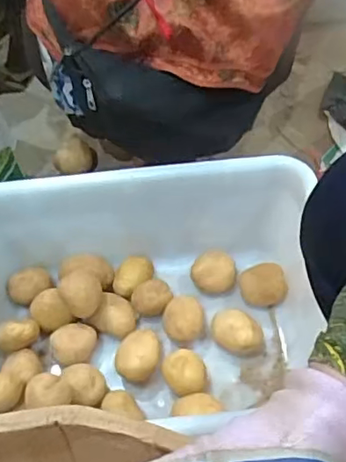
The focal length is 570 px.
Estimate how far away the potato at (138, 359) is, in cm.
81.2
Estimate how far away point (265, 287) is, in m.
0.850
